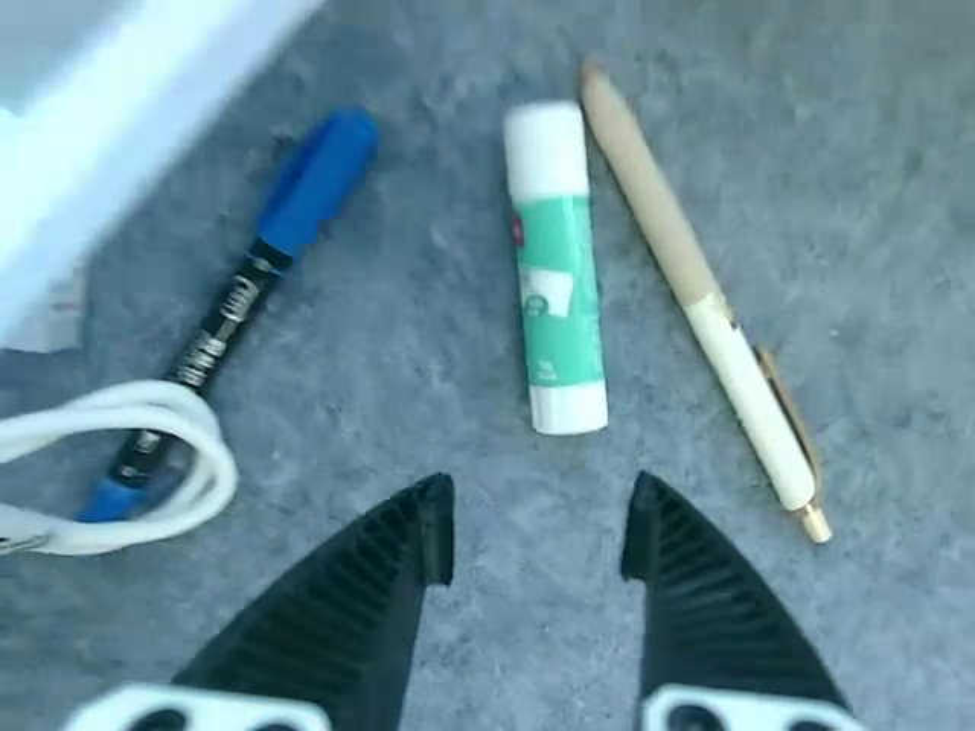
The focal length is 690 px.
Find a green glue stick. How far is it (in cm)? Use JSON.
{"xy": [543, 133], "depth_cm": 16.6}
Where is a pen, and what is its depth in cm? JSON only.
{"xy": [759, 399], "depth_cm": 18.2}
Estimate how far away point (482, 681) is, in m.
0.20
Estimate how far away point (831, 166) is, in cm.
18.5
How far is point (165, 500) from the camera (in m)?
0.19
